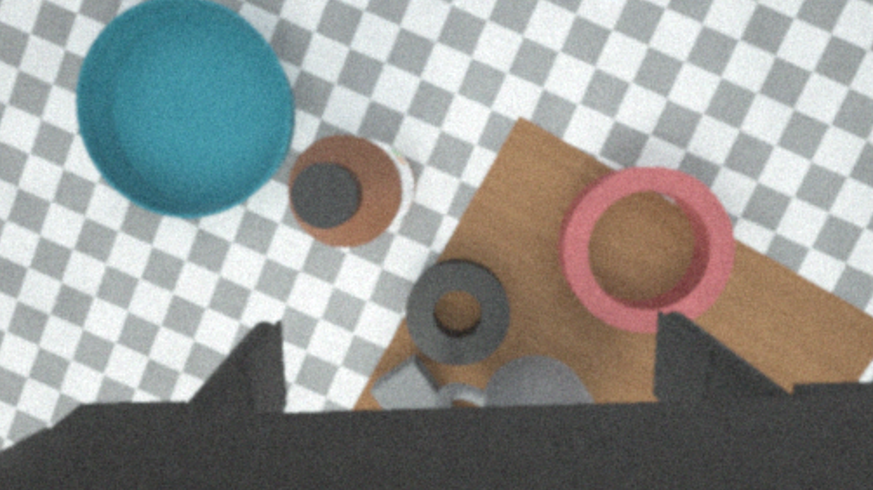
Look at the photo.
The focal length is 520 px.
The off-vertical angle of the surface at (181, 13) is 14 degrees.
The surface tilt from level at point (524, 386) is 88 degrees.
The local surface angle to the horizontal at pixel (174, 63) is 0 degrees.
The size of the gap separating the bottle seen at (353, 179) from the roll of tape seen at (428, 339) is 3.8 centimetres.
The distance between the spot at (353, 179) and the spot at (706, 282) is 23.2 centimetres.
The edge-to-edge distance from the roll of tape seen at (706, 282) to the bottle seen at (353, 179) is 10.0 centimetres.
